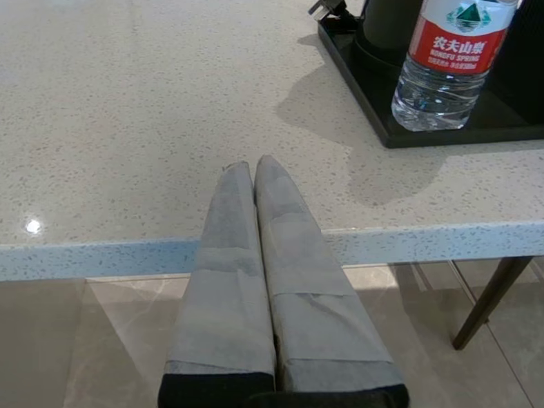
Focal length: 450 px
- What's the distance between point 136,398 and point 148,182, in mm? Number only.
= 956
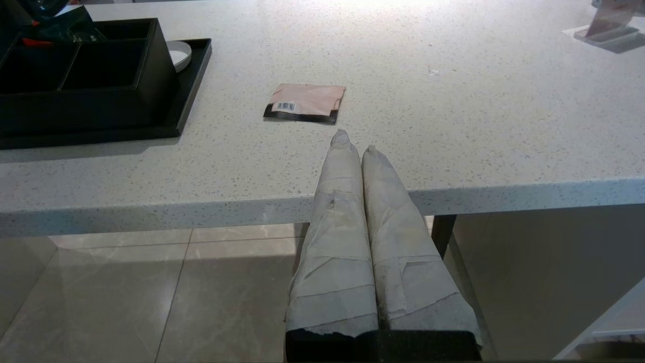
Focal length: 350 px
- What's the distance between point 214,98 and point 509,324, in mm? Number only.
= 890
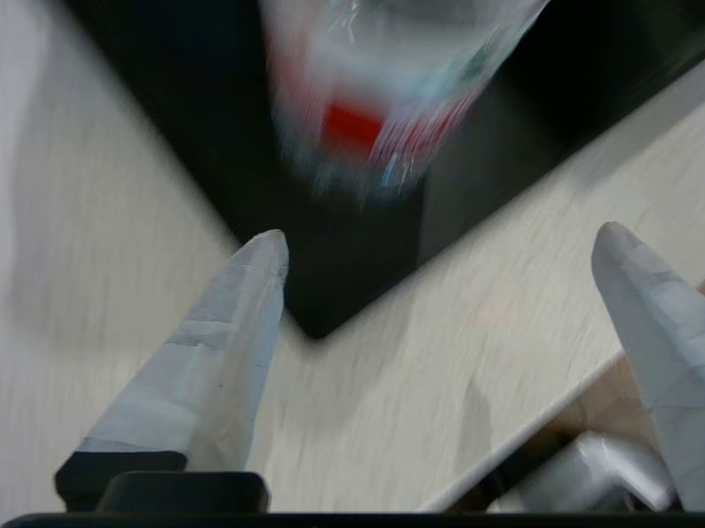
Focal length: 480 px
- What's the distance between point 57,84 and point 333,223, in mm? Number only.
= 125
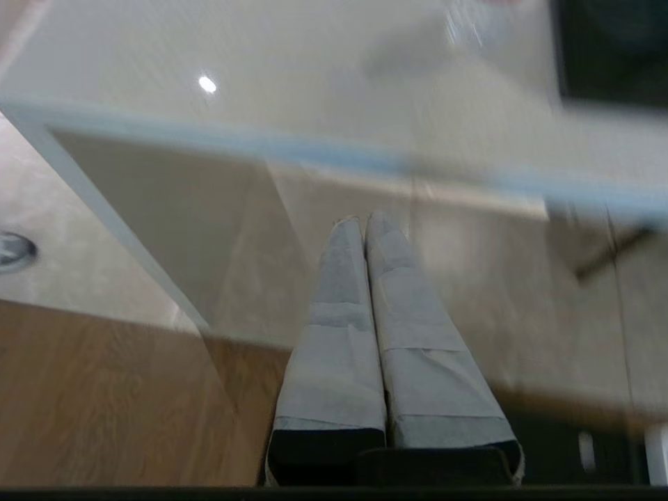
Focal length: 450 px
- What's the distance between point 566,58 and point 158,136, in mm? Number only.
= 409
